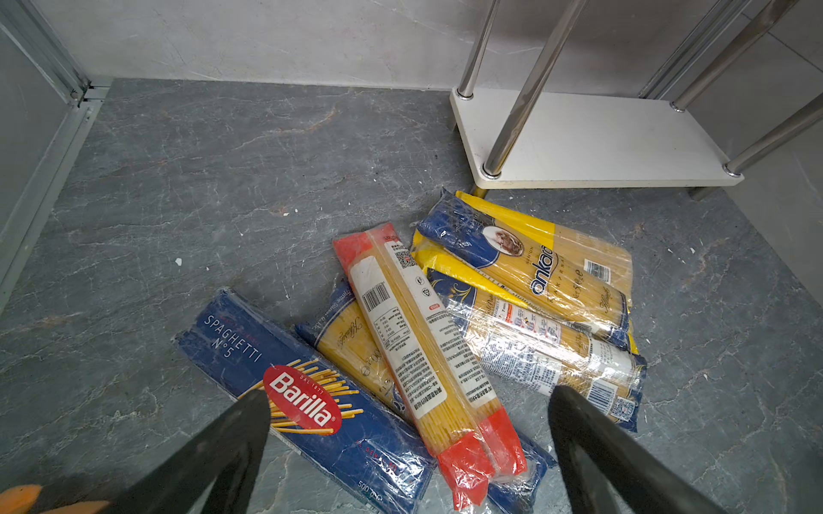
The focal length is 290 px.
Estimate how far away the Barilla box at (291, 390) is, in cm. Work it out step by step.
Real size ≈ 25.8 cm
Edge pixels: (197, 317), (424, 492)
Size in pixels = sqrt((424 - 197)^2 + (492 - 317)^2) = 287 px
Depth = focal length * real size / size in pixels = 290 * 25.8 / 287 = 26.1 cm
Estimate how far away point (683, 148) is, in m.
0.51
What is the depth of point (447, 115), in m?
0.55
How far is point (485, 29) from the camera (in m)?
0.39
